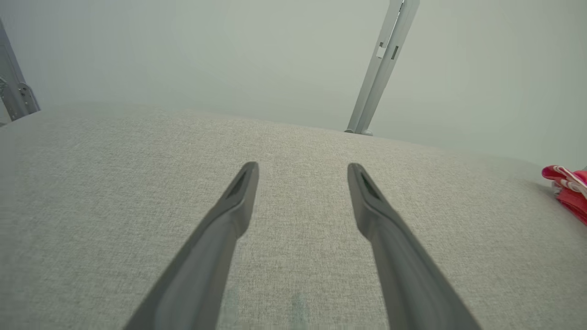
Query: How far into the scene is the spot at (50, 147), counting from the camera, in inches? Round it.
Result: ~10 in.
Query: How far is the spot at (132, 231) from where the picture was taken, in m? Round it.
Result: ~0.18 m.
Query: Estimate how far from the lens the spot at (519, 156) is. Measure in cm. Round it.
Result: ~82 cm.
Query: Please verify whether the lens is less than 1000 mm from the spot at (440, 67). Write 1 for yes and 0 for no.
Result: 1
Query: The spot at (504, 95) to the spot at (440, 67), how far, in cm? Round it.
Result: ~26 cm.
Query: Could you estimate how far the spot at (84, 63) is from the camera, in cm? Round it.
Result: ~58 cm.
